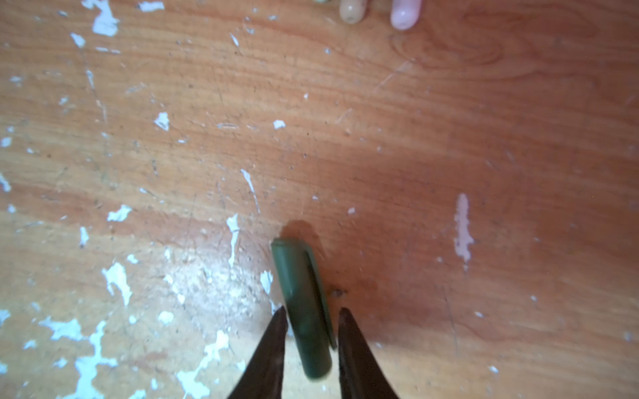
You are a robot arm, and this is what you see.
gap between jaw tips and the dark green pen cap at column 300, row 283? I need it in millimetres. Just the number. 15
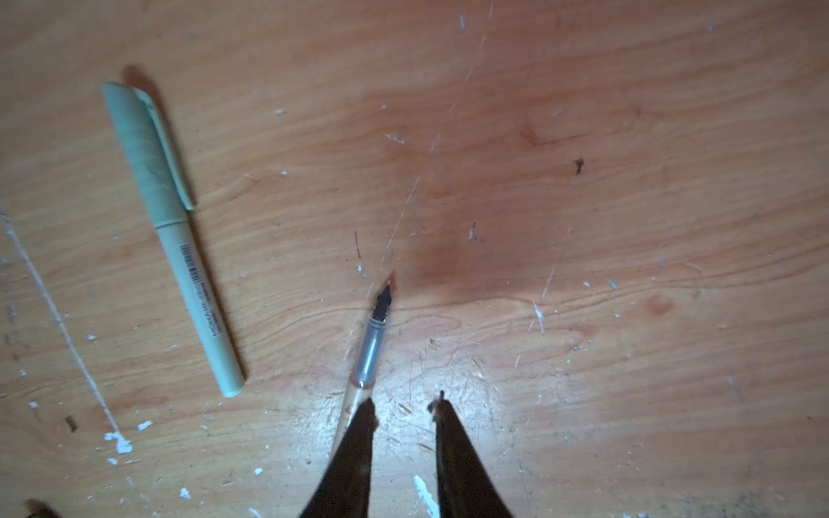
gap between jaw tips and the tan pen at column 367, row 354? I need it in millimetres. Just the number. 36
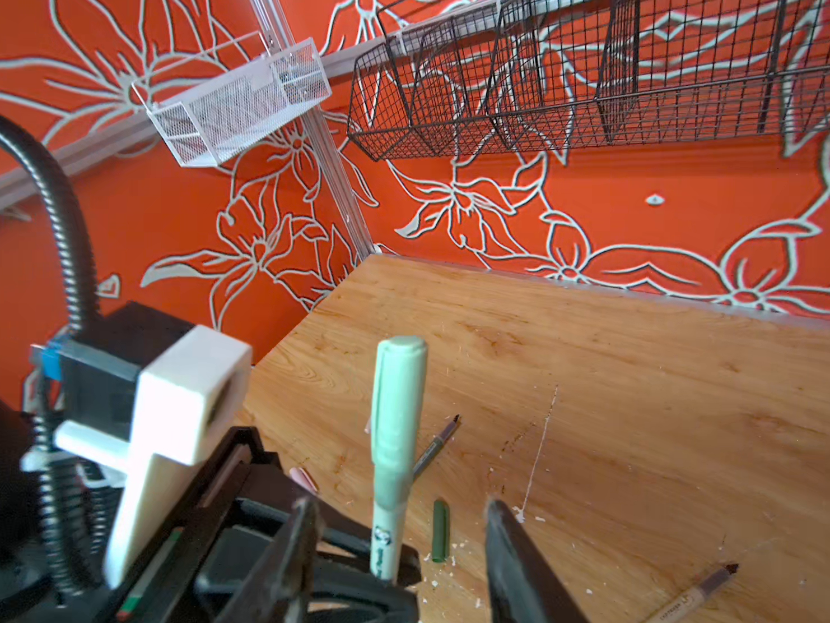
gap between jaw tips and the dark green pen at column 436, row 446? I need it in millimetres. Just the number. 417
